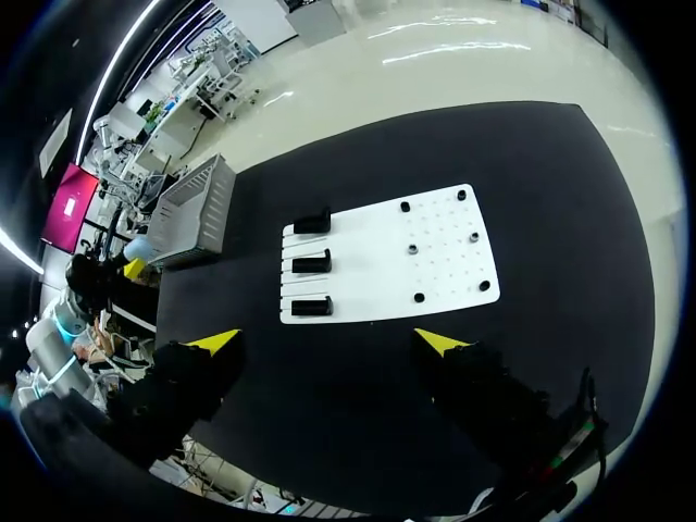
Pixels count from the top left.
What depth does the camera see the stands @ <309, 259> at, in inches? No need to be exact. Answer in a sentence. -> In camera coordinates, the stands @ <309, 259> has a depth of 12 inches.
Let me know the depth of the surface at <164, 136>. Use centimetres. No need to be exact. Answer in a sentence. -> The surface at <164, 136> lies at roughly 250 centimetres from the camera.
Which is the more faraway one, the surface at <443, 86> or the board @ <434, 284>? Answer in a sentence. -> Comparing the surface at <443, 86> with the board @ <434, 284>, the object at greater depth is the surface at <443, 86>.
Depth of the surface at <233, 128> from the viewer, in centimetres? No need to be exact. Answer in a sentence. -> The camera sees the surface at <233, 128> at a depth of 242 centimetres.
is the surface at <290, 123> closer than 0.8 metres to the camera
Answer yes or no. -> No.
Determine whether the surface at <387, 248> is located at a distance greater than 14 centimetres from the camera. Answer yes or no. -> Yes.
